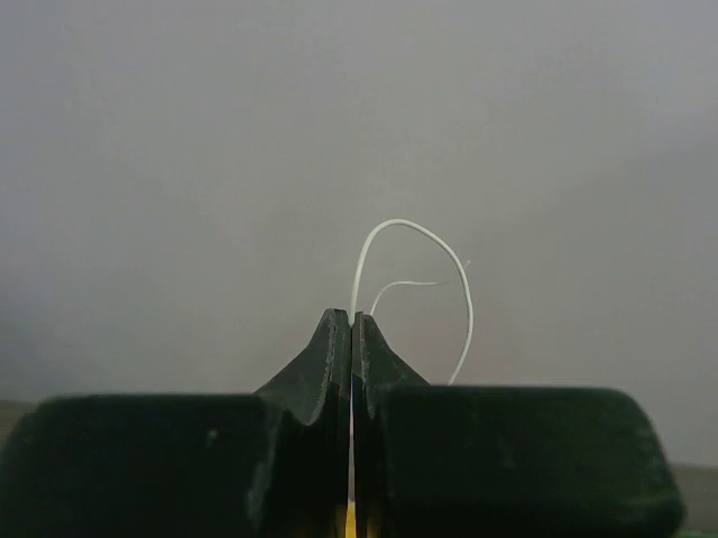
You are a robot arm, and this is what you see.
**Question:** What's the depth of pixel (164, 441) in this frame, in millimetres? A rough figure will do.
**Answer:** 31 millimeters

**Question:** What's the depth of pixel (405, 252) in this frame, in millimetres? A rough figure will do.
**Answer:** 324 millimeters

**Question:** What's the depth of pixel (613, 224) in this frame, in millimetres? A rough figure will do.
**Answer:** 302 millimeters

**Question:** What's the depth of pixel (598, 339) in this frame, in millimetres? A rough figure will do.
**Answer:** 378 millimeters

